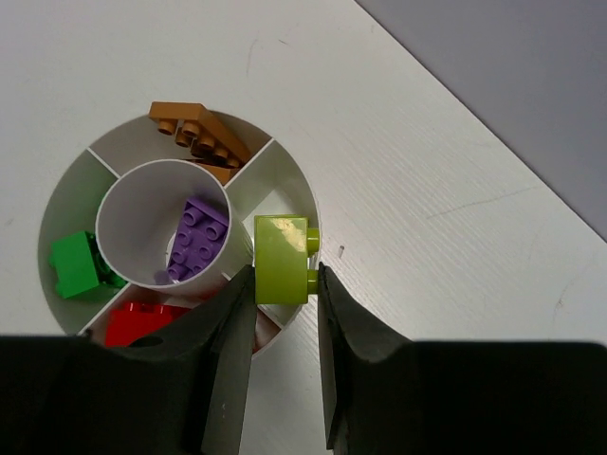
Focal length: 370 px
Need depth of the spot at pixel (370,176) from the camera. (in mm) 306 mm.
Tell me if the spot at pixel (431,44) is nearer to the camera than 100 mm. No.
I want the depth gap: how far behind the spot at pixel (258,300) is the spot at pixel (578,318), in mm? 152 mm.
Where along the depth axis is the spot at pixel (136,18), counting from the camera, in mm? 335 mm.
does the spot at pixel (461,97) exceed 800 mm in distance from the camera No.
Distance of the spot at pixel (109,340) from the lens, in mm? 183 mm.
